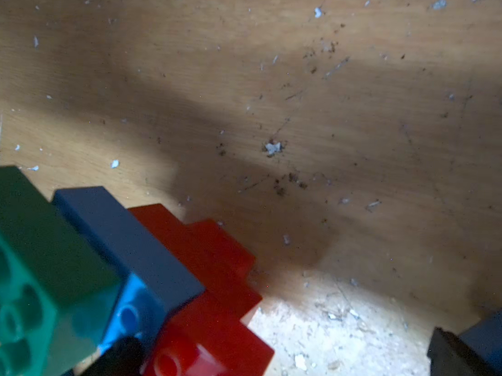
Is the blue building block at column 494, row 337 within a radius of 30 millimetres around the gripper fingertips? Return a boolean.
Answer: False
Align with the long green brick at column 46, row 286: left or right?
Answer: Left
